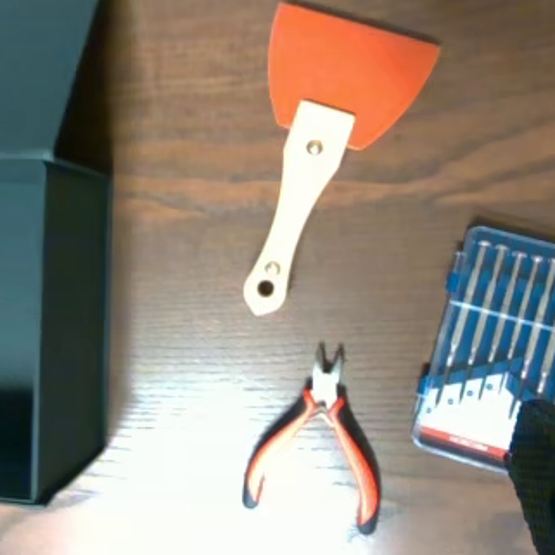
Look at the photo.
Relative to where the hand is now, is the scraper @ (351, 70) left or right?
=> Right, judging by the image.
side-to-side offset of the pliers from fingertips
=> For the pliers: 2.0 inches to the right.
How far ahead, along the approach direction, is the pliers from the gripper fingers?
=> It's 7.8 inches.
